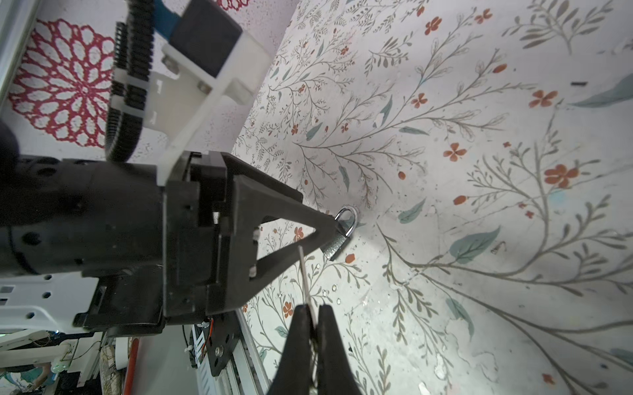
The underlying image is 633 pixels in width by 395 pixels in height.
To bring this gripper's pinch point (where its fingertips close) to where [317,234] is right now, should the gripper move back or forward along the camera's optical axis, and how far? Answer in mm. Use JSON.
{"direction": "forward", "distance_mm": 58}

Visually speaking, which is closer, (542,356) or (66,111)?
(542,356)

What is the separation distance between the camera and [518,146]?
0.14 m

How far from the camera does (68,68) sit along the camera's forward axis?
40.6 centimetres

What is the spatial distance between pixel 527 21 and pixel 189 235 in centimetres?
25.6

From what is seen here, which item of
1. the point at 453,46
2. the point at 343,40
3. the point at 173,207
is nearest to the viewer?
the point at 173,207

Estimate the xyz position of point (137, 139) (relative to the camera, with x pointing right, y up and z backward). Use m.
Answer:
(-0.096, 0.027, -0.120)

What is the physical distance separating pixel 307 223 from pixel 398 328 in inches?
3.95

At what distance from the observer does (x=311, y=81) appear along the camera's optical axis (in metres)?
0.36

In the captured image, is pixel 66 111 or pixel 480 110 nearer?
pixel 480 110

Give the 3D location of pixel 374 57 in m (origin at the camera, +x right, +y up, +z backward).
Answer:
(0.072, 0.152, -0.266)

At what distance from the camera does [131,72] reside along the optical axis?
0.348 ft

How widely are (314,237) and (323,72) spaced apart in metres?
0.28

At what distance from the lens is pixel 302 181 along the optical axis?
29.5cm

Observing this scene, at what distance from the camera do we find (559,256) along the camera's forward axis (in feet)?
0.38

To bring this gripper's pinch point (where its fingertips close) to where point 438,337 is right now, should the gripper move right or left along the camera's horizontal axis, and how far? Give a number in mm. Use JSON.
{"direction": "right", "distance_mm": 81}

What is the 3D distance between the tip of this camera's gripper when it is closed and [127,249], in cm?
9.5

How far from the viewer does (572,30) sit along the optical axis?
0.459 ft

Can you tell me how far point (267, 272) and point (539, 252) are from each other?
15.2 cm

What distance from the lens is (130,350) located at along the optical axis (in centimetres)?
56.2

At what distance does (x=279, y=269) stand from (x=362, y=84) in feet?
0.75

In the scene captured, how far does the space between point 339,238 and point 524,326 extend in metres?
0.13

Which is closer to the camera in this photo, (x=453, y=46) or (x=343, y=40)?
(x=453, y=46)

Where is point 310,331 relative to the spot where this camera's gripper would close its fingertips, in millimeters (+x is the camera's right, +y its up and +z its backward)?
(0, 2, 12)

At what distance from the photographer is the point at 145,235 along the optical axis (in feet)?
0.36

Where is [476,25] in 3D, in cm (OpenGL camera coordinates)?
(13.7, 13.2, -18.6)

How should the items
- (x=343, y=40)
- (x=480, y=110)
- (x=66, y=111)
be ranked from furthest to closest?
(x=66, y=111) > (x=343, y=40) > (x=480, y=110)
